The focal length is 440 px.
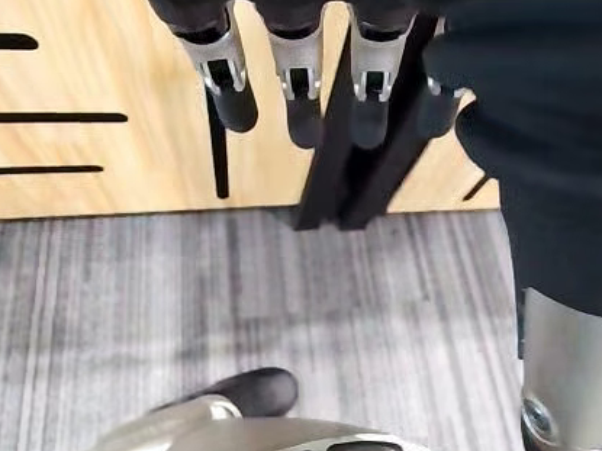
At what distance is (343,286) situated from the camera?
701mm

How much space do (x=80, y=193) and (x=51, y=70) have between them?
212 millimetres

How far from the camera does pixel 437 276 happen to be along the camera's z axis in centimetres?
73.1

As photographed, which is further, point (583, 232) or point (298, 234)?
point (298, 234)

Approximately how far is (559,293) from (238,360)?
60.5cm

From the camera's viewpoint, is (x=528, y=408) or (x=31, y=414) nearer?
(x=528, y=408)

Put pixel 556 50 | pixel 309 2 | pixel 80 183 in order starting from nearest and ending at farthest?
pixel 556 50 → pixel 309 2 → pixel 80 183

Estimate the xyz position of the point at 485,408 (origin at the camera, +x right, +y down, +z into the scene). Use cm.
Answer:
(28.5, 28.4, 64.1)

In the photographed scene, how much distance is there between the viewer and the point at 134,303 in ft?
2.146

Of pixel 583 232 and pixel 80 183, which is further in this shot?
pixel 80 183

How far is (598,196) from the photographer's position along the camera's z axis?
5.8 cm

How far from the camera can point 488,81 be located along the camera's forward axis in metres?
0.061

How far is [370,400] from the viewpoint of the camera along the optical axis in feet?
2.061

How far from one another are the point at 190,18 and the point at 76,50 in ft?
1.017

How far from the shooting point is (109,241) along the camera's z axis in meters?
0.691

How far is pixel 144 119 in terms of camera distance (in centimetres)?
44.8

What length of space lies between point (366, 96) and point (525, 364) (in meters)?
0.106

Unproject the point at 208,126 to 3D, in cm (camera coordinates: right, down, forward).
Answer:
(-9.4, -10.1, 47.2)

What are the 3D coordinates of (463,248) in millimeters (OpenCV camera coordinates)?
(293, 42, 762)

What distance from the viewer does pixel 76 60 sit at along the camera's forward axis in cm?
37.0

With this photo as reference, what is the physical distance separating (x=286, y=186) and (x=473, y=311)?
384 millimetres

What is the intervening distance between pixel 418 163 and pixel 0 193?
497mm

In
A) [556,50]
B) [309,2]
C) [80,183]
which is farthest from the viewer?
[80,183]
